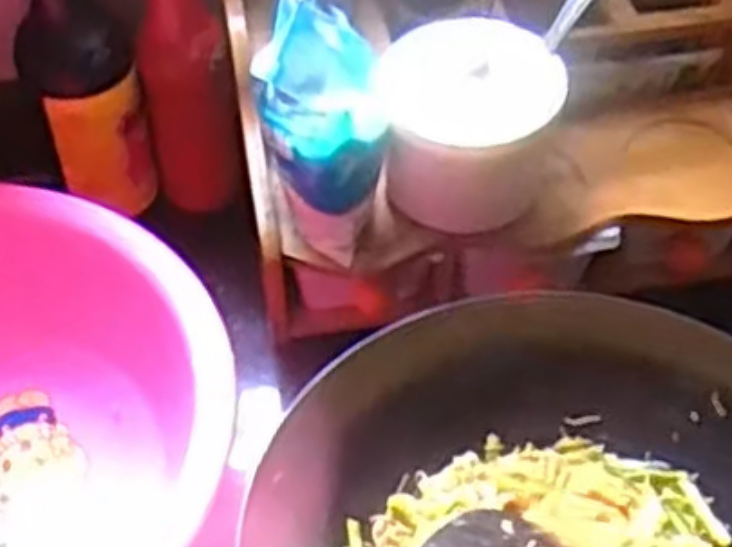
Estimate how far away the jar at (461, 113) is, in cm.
62.0
